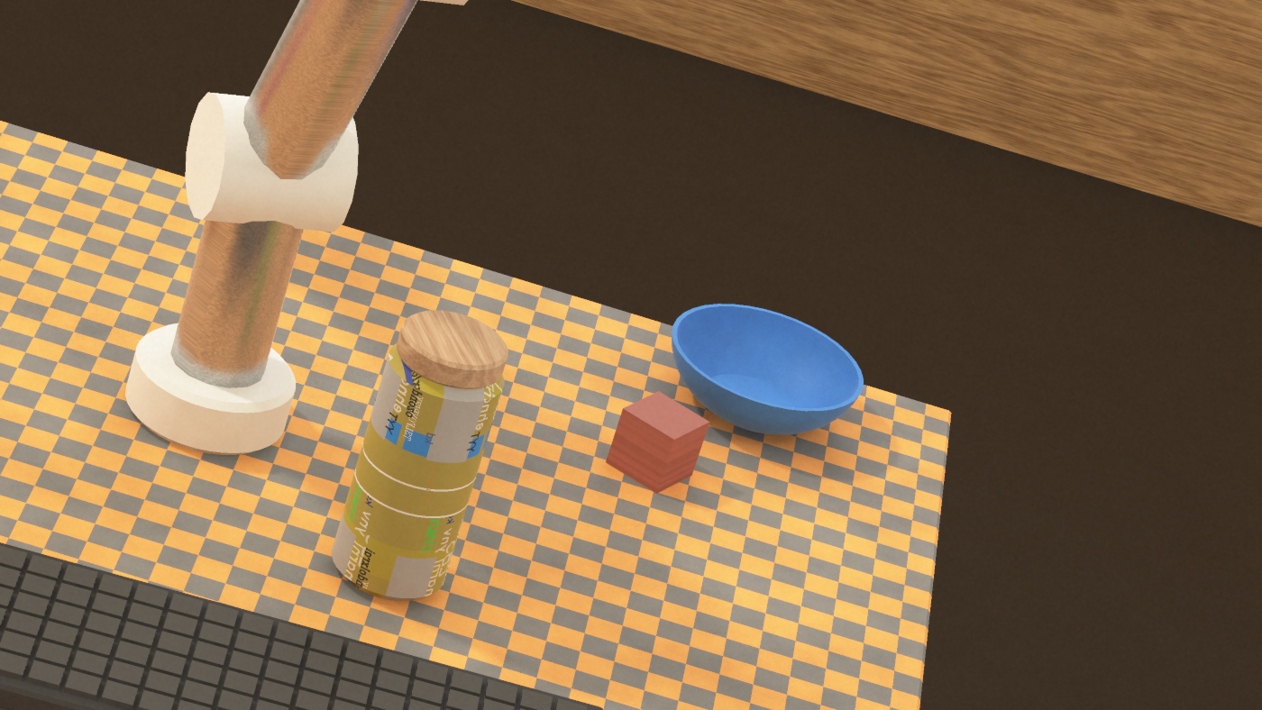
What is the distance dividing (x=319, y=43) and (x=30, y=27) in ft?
8.732

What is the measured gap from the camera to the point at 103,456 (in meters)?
2.406

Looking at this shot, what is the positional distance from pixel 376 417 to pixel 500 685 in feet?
0.524

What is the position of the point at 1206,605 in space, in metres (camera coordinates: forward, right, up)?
(4.483, 0.593, -0.259)

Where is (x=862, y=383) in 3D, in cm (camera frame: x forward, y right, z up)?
(264.7, 14.1, -1.7)

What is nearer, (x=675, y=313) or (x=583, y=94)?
(x=675, y=313)

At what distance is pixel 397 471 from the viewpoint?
2.317m

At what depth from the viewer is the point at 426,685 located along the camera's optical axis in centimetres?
226.7

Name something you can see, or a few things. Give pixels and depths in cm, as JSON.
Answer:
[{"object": "block", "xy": [657, 441], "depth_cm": 252.8}, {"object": "jar", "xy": [420, 455], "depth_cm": 230.9}]

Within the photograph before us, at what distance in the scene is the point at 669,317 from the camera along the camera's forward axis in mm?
4706

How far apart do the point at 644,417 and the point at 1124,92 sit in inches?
111.44

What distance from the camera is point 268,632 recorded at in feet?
7.442

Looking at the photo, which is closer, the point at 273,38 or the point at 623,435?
the point at 623,435

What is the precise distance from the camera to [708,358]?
2677 mm

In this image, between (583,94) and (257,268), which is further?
(583,94)

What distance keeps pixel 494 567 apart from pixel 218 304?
21.2 centimetres

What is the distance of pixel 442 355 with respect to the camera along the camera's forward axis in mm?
2290

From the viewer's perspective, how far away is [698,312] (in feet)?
8.762
